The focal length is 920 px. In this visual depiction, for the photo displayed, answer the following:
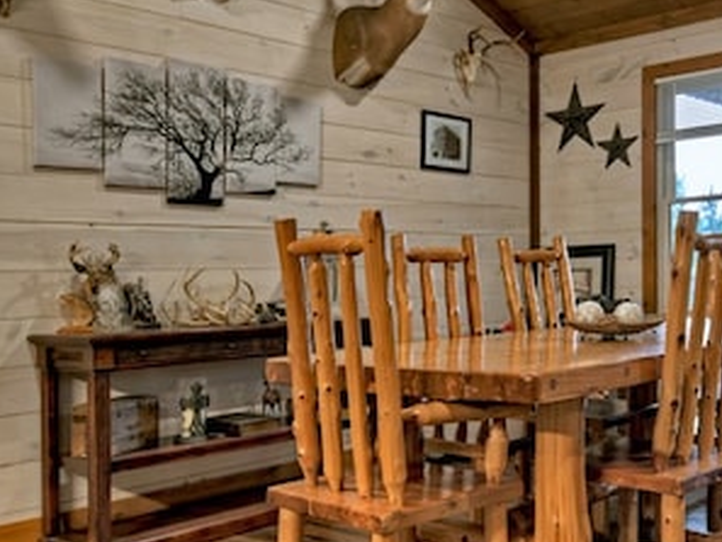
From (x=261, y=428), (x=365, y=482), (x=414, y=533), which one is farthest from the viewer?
(x=261, y=428)

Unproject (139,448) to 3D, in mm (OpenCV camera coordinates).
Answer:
(-788, 646, 3581)

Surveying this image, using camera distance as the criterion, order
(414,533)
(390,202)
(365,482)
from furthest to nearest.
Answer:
1. (390,202)
2. (414,533)
3. (365,482)

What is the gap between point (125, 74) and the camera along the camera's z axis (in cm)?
372

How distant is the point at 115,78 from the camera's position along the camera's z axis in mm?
3698

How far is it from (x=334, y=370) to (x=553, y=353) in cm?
61

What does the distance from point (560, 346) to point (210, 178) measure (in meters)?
1.93

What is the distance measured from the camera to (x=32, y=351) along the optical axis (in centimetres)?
351

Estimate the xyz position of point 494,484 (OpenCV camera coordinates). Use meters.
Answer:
(0.32, 0.51, 2.20)

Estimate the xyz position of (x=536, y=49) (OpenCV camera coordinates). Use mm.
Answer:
(1065, -1351, 5461)

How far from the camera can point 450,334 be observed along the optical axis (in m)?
3.24

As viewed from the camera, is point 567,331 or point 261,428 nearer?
point 567,331

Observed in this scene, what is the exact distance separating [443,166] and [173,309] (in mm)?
1755

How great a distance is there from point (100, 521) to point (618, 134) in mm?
3352

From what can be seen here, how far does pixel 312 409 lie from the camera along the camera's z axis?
2.21 meters

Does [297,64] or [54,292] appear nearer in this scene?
[54,292]

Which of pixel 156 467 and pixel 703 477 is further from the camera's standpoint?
pixel 156 467

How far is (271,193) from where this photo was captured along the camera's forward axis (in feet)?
13.7

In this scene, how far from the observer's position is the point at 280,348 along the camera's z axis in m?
3.75

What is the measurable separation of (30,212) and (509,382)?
7.23 feet

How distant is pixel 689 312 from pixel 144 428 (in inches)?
85.2

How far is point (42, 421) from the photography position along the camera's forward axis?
3521 mm

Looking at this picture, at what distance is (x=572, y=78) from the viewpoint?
17.5 feet
